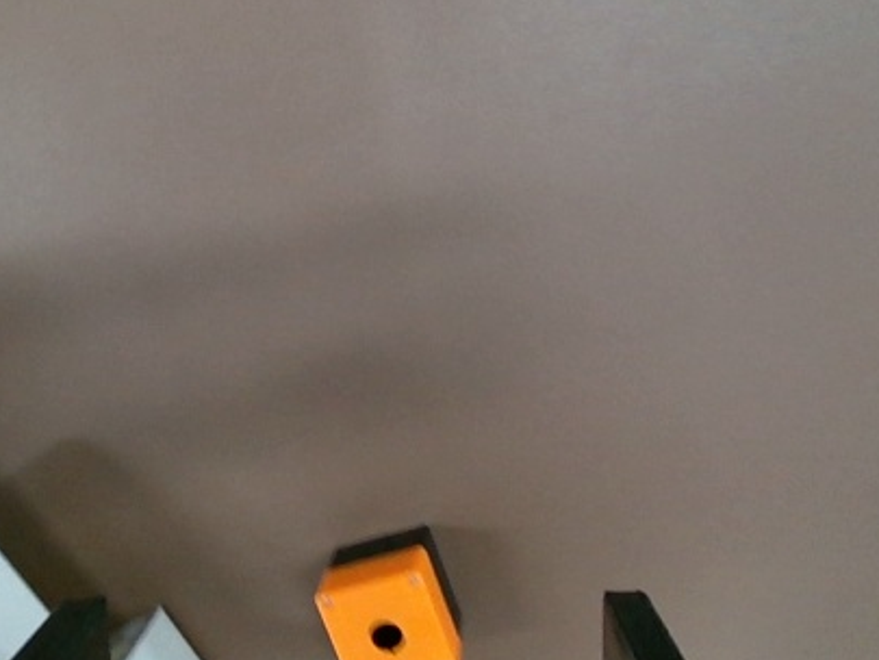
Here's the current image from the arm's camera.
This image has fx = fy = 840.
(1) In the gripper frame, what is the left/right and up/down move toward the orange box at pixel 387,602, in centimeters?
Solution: Left 0.2 centimeters, down 17.1 centimeters.
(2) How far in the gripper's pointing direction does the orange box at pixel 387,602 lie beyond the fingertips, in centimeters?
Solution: Roughly 34.8 centimeters.
